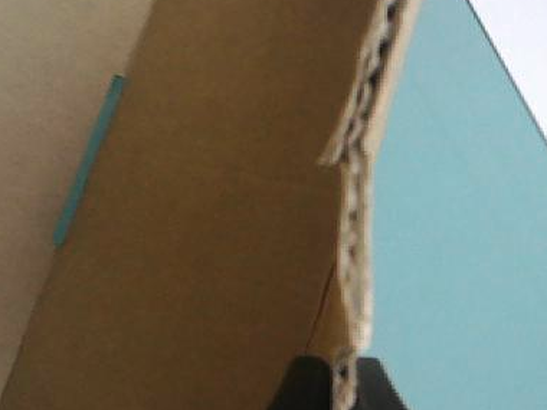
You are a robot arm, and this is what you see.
**Say whether the surface at (x=452, y=169) is located less than 66cm from the camera that shot this. Reply YES or NO.**
YES

**Less than 10cm between the lens and the surface at (x=385, y=186)? Reply YES or NO.**
NO

**How far off is the surface at (x=485, y=107) from the surface at (x=380, y=190)? (Unit: centimeters) Leave out the unit.**
7.6

**I want to know how far the surface at (x=423, y=58) is from the camera. (Unit: centimeters) Leave out the unit.**
32.1

**What depth would a depth sensor at the camera report for the surface at (x=511, y=194)? (Unit: centimeters) Leave out the unit.**
34.3

**Please give distance of the surface at (x=511, y=194) from the surface at (x=385, y=186). (Unit: centimeters) Leave out the unit.**
7.7

